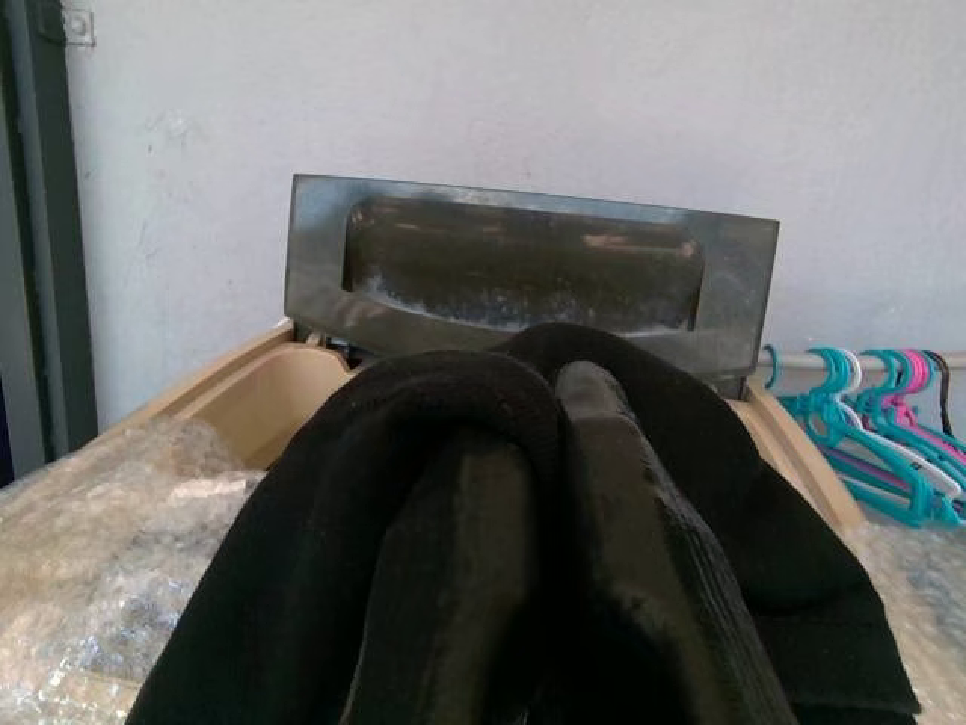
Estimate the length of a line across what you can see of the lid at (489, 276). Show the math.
True size ≈ 42.9 cm
Opposite edges: (289, 255), (764, 306)
Size in the image = √((764 - 289)² + (306 - 255)²) = 478 px
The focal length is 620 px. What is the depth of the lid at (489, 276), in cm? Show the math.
Distance from the camera = focal length × true size / size in the image = 620 × 42.9 / 478 = 55.6 cm
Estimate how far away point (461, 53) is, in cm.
68.6
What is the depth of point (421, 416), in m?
0.068
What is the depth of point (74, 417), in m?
0.818
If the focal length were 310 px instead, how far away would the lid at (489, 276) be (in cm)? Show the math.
Distance from the camera = focal length × true size / size in the image = 310 × 42.9 / 478 = 27.8 cm
